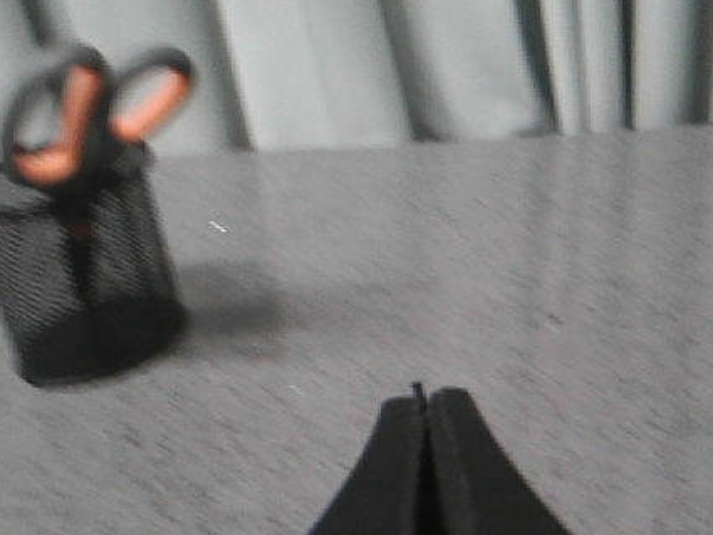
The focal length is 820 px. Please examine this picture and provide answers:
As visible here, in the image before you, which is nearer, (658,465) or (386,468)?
(386,468)

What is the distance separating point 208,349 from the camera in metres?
0.413

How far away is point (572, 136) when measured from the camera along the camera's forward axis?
585 mm

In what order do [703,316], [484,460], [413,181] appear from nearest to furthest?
[484,460] < [703,316] < [413,181]

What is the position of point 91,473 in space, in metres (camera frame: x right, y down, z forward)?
(-0.105, 0.082, 0.346)

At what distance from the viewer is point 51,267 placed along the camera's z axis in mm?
373

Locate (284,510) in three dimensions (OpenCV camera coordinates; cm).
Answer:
(-2.6, 8.9, 31.0)

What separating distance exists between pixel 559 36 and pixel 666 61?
8.2 cm

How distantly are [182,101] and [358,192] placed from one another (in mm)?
219

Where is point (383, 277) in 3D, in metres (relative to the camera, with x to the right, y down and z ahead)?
(0.015, 0.005, 0.449)

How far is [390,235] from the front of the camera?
493mm

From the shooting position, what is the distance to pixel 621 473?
296 millimetres

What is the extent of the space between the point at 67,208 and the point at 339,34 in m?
0.293

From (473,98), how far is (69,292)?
1.203 feet

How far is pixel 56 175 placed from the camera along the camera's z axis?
341 millimetres

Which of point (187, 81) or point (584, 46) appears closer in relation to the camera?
point (187, 81)

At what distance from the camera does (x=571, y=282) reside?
41.4 cm

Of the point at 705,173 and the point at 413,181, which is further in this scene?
the point at 413,181

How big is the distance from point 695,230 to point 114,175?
301mm

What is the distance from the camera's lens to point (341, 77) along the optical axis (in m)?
0.605

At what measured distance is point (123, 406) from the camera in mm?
382

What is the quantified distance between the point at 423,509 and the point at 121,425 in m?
0.306

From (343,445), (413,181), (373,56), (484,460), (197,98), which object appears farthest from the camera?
(197,98)
